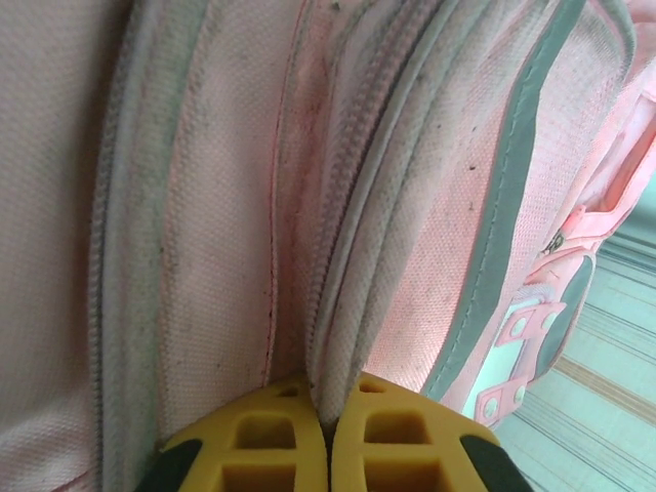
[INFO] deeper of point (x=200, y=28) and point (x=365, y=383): point (x=365, y=383)
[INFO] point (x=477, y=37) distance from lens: 6.4 centimeters
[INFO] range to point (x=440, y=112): 6.4 centimeters
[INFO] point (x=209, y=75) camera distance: 5.6 centimeters
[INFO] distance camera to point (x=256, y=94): 6.3 centimeters
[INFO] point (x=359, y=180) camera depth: 6.4 centimeters
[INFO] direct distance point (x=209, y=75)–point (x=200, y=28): 0.6 centimeters
